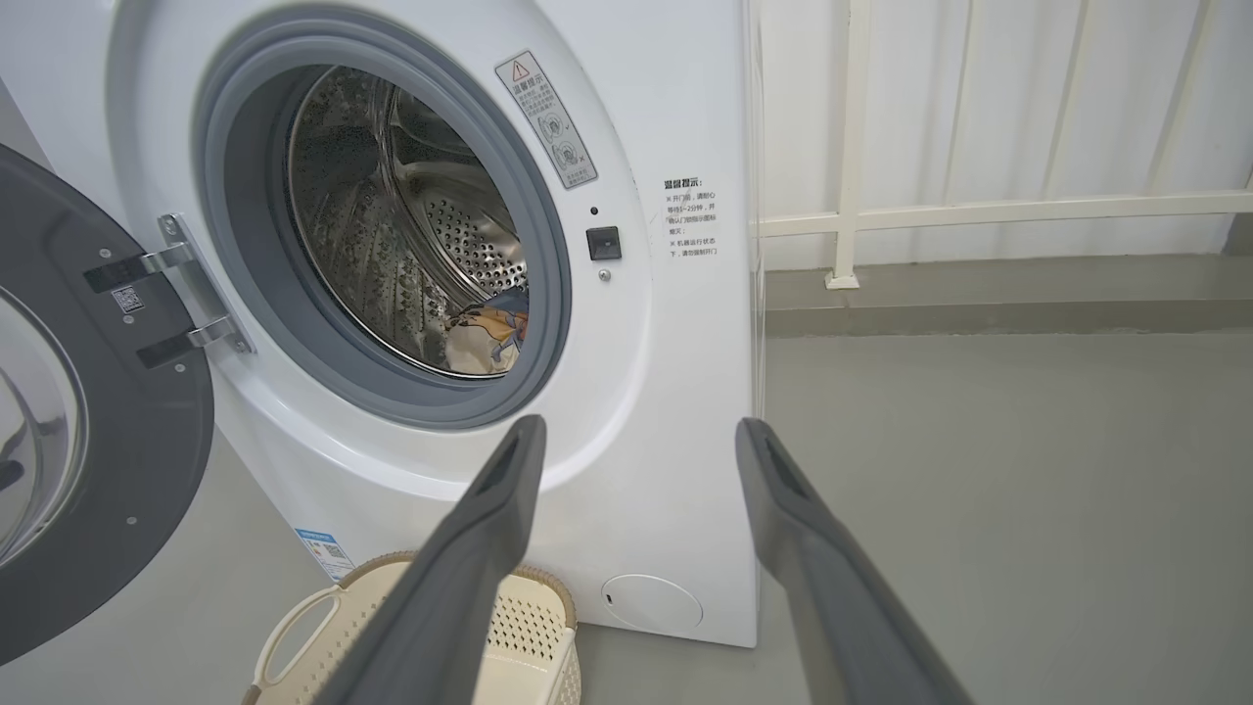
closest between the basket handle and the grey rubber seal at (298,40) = grey rubber seal
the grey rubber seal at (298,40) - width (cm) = 32.7
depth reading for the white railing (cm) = 99.2
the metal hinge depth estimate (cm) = 38.8
